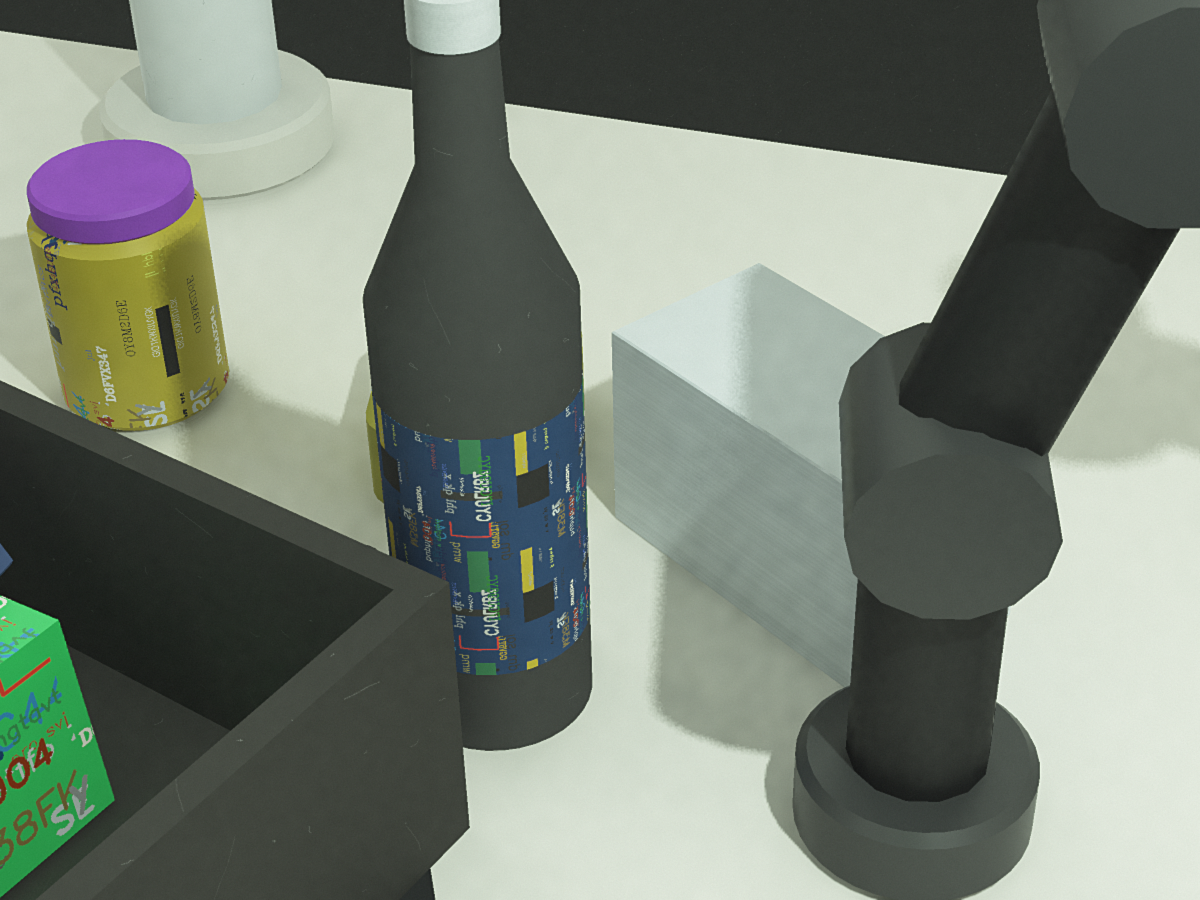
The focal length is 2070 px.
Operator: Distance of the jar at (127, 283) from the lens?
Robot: Approx. 92.3 centimeters
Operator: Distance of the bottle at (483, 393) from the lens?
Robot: Approx. 70.2 centimeters
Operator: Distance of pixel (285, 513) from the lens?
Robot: Approx. 73.1 centimeters
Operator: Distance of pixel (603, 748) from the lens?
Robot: Approx. 80.3 centimeters
